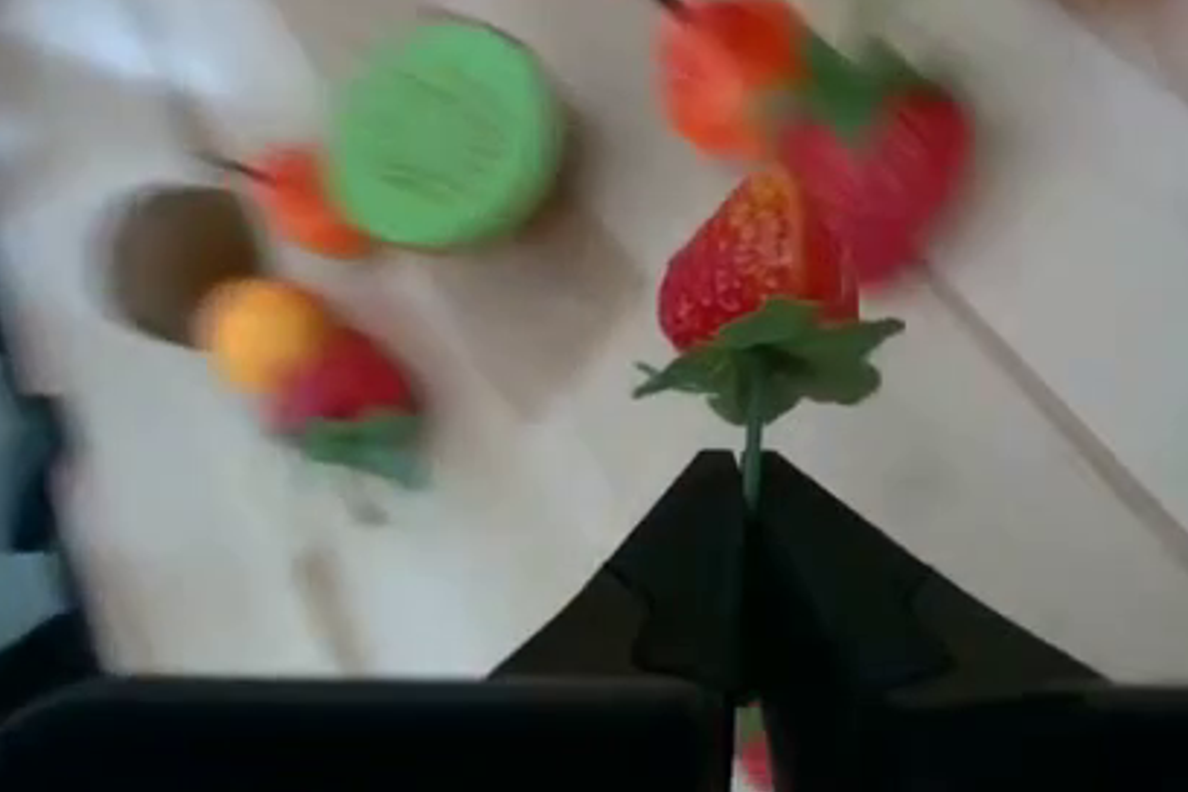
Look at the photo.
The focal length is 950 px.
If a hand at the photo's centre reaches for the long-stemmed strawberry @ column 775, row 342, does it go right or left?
right
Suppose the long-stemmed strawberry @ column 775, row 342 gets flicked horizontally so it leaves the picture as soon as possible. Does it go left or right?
right
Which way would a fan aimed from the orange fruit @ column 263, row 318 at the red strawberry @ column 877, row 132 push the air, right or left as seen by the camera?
right
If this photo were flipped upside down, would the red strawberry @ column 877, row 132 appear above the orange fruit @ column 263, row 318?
no
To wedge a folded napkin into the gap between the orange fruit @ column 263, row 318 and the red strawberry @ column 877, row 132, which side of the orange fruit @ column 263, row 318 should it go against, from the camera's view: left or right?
right
